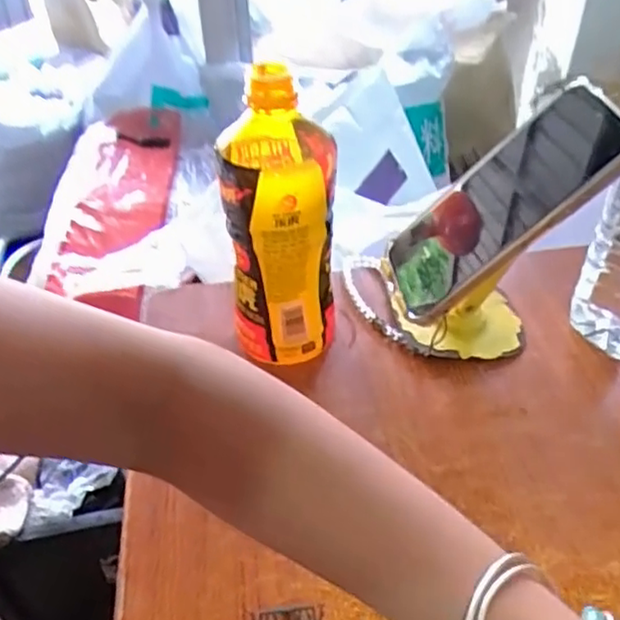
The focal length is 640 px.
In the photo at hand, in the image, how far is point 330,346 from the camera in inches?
17.83

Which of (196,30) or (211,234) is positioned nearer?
(211,234)

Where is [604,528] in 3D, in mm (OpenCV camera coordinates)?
(155, 115, 340)

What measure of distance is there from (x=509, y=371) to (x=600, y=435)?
6.9 cm

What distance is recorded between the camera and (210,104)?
1.08m

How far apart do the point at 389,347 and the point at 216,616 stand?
0.690 ft

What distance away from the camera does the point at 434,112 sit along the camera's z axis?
3.270ft

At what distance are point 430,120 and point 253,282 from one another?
2.274ft

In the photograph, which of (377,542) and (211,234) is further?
(211,234)

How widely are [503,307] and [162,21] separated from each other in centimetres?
85.7

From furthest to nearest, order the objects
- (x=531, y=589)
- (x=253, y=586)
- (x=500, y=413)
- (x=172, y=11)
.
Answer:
(x=172, y=11), (x=500, y=413), (x=253, y=586), (x=531, y=589)

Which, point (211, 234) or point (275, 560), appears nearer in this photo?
point (275, 560)

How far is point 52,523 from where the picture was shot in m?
0.69

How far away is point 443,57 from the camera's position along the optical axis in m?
1.02

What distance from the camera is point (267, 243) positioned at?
1.237 feet

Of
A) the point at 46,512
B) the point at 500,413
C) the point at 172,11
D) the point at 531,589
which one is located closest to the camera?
the point at 531,589

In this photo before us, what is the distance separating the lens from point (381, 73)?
868 mm

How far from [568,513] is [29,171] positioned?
3.662ft

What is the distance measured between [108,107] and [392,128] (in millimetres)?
526

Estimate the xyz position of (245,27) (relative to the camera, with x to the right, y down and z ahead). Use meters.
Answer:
(-0.105, -0.462, 1.053)

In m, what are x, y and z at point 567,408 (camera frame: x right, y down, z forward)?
(0.165, 0.063, 0.412)

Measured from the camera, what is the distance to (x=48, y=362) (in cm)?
24.6

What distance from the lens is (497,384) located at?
42.6 centimetres
